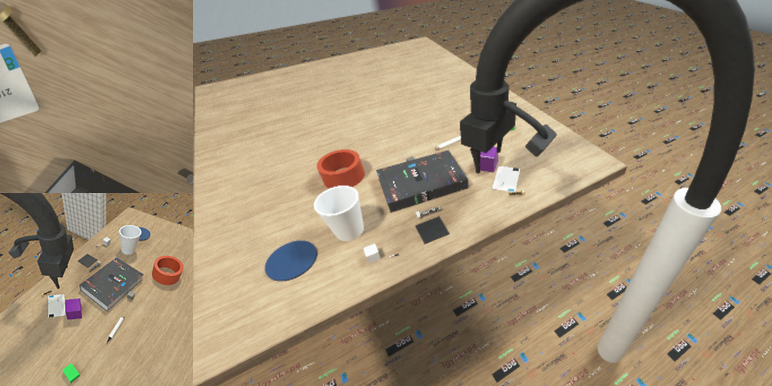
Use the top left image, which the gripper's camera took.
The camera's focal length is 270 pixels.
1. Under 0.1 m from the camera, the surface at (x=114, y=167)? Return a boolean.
False
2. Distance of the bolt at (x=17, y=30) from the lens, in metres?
About 0.152 m.
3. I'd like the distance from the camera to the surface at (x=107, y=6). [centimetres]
About 16.2 cm.
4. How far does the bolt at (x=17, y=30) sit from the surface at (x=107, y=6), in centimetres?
About 5.5 cm.
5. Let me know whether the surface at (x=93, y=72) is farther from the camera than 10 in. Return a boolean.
False
